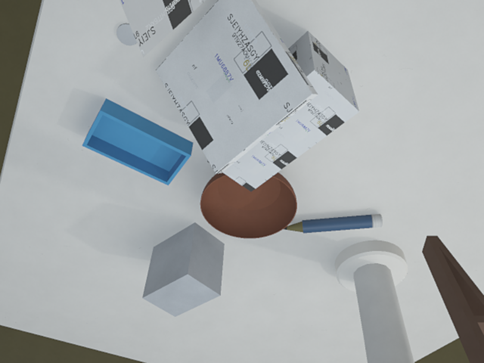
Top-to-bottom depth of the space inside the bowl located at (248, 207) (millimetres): 29
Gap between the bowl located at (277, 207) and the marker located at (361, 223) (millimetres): 26
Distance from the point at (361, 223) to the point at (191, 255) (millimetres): 199
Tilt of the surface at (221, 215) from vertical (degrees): 35
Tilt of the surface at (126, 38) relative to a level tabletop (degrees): 0
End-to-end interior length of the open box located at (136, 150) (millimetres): 88
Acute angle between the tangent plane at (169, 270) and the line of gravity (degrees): 0
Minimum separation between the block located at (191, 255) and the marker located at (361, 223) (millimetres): 81
